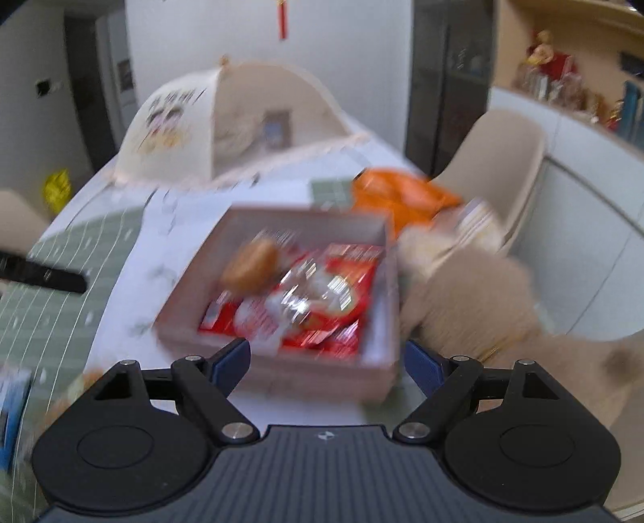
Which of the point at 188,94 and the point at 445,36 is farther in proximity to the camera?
the point at 445,36

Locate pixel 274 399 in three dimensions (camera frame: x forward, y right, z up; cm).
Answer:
(23.9, -4.5, -11.0)

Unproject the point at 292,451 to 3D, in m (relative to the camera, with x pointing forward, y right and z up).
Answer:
(0.051, -0.007, -0.035)

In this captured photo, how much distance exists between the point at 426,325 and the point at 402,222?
0.500ft

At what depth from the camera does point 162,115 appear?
557mm

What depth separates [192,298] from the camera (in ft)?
0.904

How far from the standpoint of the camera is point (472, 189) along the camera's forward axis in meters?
0.998

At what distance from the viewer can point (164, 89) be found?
22.61 inches

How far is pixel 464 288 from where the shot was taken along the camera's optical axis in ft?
0.685

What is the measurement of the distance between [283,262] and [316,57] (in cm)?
178.9

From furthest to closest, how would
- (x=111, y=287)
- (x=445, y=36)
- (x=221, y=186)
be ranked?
(x=445, y=36) > (x=221, y=186) > (x=111, y=287)

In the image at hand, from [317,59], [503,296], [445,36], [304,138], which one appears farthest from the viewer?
[317,59]

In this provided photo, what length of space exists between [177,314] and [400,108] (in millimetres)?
2096

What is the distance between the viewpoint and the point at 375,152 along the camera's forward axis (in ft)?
2.193

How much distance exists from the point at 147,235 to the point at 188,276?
234mm

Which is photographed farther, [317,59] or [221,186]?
[317,59]

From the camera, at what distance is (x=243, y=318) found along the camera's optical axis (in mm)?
276

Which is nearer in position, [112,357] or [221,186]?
[112,357]

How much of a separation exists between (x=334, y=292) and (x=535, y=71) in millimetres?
1305

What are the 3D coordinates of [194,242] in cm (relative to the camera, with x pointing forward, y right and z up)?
(40.9, -19.4, 4.2)

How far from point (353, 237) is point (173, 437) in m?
0.324

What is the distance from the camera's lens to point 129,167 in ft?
1.956

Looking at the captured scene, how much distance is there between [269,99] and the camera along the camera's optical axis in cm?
64.1
